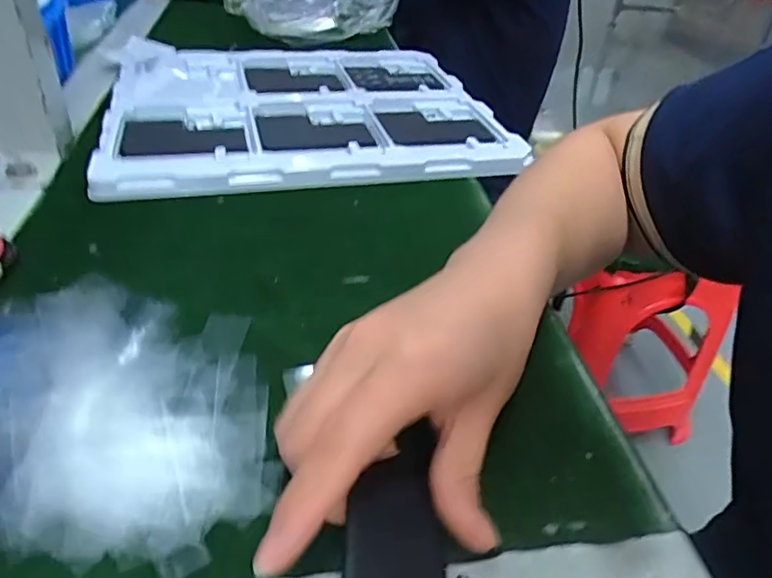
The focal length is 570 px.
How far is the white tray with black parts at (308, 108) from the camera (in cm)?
50.5
